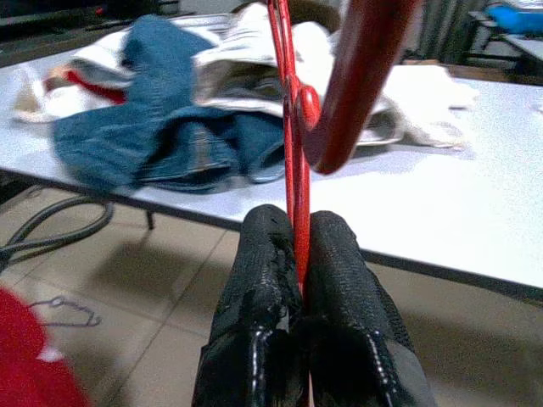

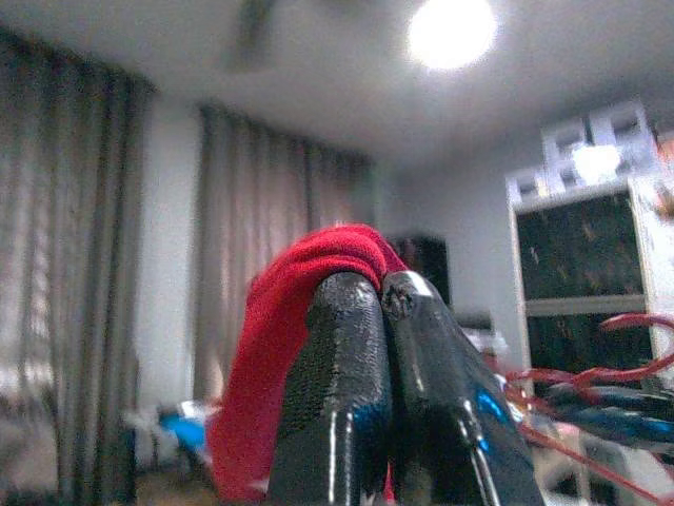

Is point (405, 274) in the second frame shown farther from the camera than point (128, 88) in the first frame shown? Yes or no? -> No.
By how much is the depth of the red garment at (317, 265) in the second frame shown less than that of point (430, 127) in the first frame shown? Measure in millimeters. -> 332 millimetres.
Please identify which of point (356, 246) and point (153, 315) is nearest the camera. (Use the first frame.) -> Point (356, 246).
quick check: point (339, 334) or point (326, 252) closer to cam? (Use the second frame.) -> Point (339, 334).
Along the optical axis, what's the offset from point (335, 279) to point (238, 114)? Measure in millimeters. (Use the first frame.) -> 297 millimetres.
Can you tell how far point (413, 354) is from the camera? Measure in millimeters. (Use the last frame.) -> 66 millimetres.
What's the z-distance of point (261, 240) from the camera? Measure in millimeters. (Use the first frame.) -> 72 millimetres.
